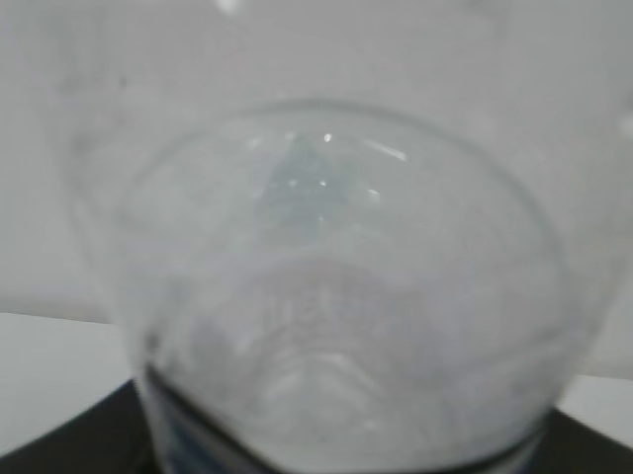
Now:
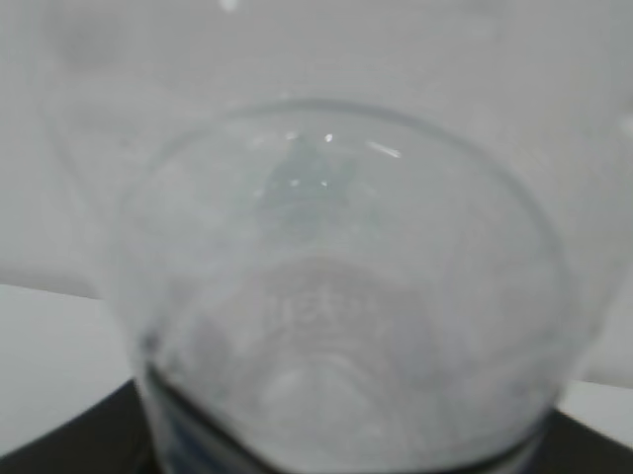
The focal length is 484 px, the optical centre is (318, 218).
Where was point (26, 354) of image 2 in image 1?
[23, 376]
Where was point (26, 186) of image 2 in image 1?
[11, 218]
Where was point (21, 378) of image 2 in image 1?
[21, 400]
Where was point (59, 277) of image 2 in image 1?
[49, 300]
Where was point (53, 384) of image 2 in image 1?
[51, 404]
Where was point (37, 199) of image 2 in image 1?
[23, 230]
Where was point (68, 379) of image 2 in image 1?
[65, 398]
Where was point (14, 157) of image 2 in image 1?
out of view
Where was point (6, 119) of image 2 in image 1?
out of view
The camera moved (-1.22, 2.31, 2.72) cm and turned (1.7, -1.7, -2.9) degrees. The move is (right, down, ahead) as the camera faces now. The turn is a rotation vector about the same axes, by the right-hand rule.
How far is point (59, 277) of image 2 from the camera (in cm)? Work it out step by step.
Match in image 1: (49, 300)
Lens distortion: small
Without the rotation = (49, 300) rotated by (-1.7, 1.7, 2.9) degrees = (62, 300)
Parallax in y = 300 - 277 = 23 px
Pixels from centre = 300 - 218 = 82 px
Depth = (focal length * move down - pixels from centre * move ahead) / parallax = (484 * 2.31 - 82 * 2.72) / 23 = (1118.04 - 223.04) / 23 = 895 / 23 = 38.9 cm
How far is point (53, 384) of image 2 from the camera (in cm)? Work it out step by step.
Match in image 1: (51, 404)
Lens distortion: small
Without the rotation = (51, 404) rotated by (-1.7, 1.7, 2.9) degrees = (57, 404)
Parallax in y = 404 - 384 = 20 px
Pixels from centre = 404 - 218 = 186 px
Depth = (focal length * move down - pixels from centre * move ahead) / parallax = (484 * 2.31 - 186 * 2.72) / 20 = (1118.04 - 505.92) / 20 = 612.12 / 20 = 30.6 cm
